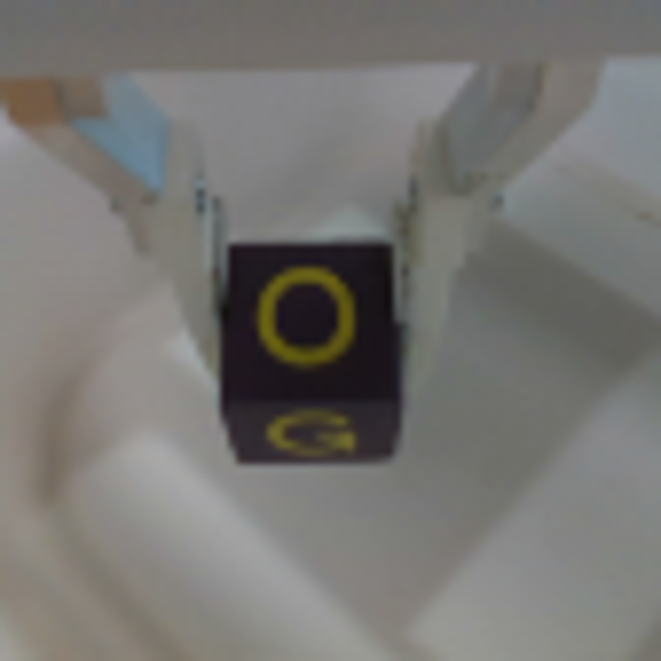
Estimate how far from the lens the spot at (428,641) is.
23.9 cm

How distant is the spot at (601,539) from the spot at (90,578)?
15.6 cm

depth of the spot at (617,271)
30.0 cm

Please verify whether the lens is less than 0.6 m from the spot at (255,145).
yes

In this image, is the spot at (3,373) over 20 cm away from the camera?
yes

